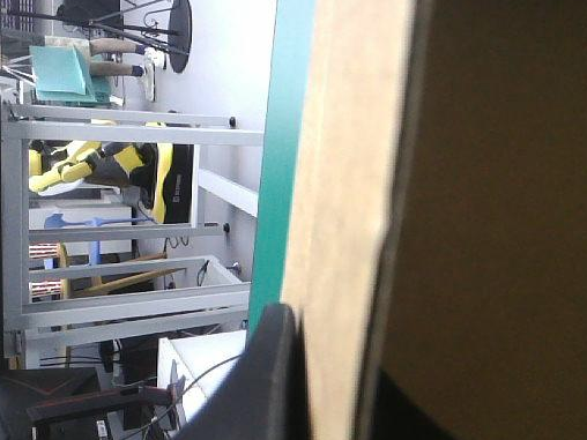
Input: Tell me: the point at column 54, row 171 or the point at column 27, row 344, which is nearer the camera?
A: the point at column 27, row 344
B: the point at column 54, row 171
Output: A: the point at column 27, row 344
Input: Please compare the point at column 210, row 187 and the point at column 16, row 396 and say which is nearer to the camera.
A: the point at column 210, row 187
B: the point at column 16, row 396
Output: B: the point at column 16, row 396
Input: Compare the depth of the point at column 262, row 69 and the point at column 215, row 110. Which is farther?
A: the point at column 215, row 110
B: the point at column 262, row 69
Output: A: the point at column 215, row 110
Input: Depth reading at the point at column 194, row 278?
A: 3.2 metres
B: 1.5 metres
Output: A: 3.2 metres
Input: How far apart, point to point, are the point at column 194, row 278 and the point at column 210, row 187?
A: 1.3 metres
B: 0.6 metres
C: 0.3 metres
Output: B: 0.6 metres
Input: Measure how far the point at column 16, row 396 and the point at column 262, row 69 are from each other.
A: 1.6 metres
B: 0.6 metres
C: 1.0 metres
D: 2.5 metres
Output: A: 1.6 metres
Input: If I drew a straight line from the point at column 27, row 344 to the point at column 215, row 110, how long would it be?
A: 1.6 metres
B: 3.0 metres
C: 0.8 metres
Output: A: 1.6 metres
